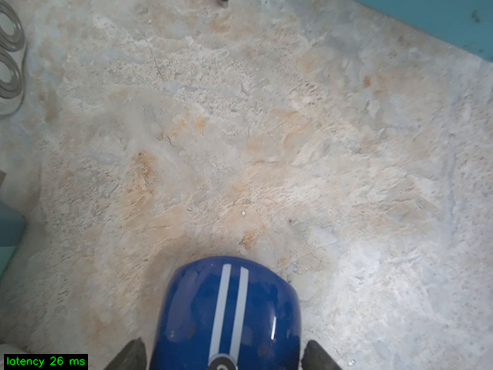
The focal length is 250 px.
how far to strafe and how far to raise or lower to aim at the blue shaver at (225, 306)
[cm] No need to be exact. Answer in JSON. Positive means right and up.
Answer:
{"right_cm": 0, "up_cm": 2}
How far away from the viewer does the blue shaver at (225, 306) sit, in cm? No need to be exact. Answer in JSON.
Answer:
{"answer_cm": 8}
